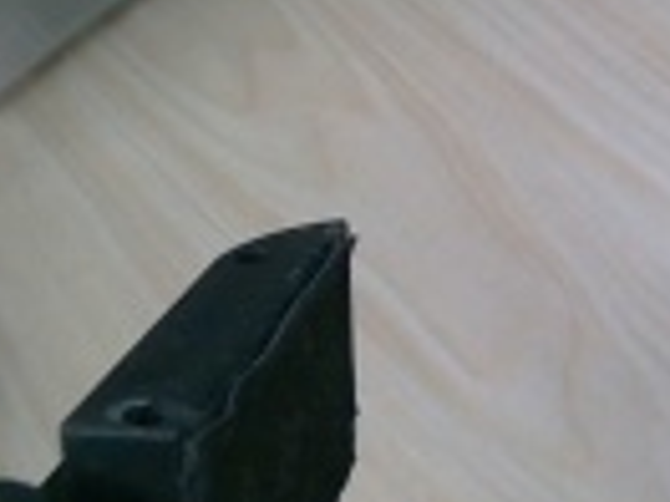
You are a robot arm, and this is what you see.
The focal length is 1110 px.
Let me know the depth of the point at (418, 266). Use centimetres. 26.4
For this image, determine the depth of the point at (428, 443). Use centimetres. 23.9
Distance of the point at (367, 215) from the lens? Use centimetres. 27.9
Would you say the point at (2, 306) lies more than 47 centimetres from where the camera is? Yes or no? no
